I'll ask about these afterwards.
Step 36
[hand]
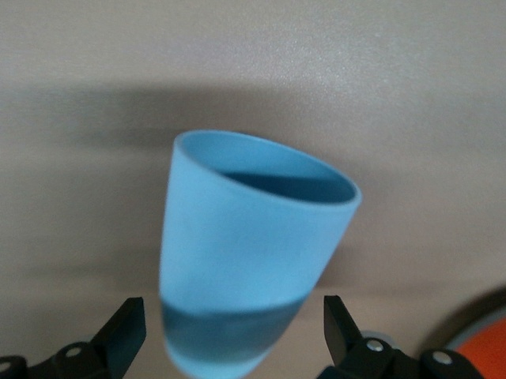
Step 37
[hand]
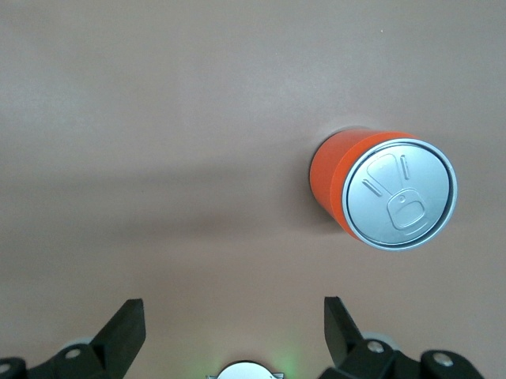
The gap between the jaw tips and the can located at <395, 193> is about 34.1 centimetres.
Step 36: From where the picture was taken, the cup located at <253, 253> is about 10.2 centimetres away.
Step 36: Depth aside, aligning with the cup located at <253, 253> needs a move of 1.0 centimetres right and 4.6 centimetres up.
